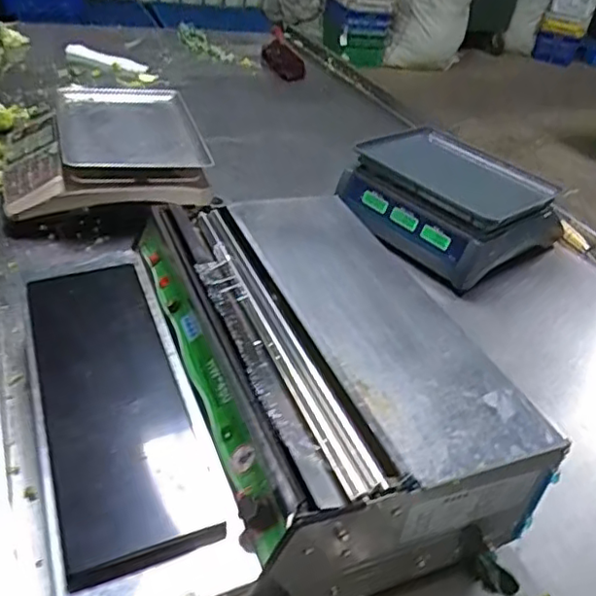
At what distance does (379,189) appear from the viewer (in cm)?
110.6

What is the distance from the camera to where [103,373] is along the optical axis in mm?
617

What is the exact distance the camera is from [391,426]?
0.53 m

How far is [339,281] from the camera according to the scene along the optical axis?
27.90 inches

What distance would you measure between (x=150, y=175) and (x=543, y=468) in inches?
29.22

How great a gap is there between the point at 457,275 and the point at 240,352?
55.7 centimetres

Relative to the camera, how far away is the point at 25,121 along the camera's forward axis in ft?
4.13

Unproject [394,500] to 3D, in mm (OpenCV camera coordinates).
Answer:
(76, 159, 477)

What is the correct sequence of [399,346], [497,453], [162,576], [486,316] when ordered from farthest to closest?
[486,316] → [399,346] → [497,453] → [162,576]

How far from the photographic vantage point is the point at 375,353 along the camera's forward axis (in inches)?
24.03

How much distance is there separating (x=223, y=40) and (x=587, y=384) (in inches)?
75.42

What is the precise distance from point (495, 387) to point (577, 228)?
773mm

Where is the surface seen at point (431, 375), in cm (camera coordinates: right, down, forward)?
(13.0, 7.6, 59.4)

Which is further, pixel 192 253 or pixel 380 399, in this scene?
pixel 192 253

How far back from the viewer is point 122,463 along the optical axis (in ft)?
1.72

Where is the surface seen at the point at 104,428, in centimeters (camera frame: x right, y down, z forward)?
(-17.4, 11.8, 55.4)

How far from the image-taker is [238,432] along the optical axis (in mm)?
561

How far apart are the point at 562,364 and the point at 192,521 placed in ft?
2.15

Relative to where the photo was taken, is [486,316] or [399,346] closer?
[399,346]

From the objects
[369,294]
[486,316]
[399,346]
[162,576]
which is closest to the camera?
[162,576]

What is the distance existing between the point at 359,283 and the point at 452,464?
0.875ft

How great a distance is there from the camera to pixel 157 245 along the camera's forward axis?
77.0cm

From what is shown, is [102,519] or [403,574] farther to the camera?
[403,574]
